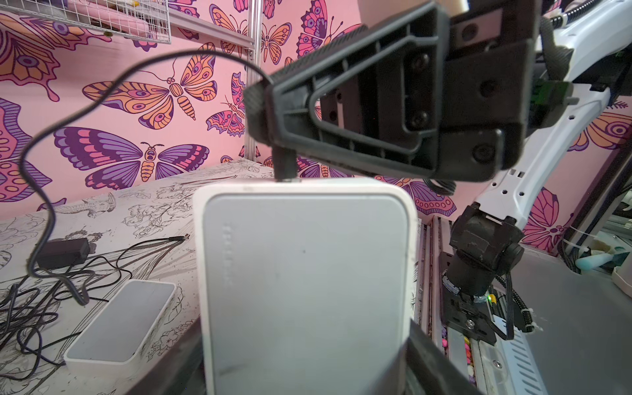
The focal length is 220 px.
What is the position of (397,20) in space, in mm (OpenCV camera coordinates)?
(34, -58, 80)

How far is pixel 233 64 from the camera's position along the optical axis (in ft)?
2.583

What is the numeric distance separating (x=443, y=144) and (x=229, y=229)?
0.307 ft

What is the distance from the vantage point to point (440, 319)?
1.159 ft

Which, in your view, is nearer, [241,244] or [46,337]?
[241,244]

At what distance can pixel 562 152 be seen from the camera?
311mm

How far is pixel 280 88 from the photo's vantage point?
6.4 cm

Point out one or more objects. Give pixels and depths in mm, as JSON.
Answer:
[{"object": "switch", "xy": [304, 273], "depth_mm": 69}, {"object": "plug", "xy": [285, 165], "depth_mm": 75}]

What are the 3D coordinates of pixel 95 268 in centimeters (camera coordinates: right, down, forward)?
(-32.7, 11.1, 35.0)

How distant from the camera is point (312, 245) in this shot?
0.222 ft

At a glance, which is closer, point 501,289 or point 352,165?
point 352,165

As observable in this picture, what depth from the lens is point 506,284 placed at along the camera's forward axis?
1.180 ft

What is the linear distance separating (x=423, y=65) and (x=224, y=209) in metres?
0.091

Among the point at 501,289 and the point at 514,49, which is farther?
the point at 501,289

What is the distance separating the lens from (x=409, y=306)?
7.1 cm

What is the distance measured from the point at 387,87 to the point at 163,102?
0.704 meters

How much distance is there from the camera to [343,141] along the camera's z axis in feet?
0.263

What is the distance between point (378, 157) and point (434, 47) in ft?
0.149
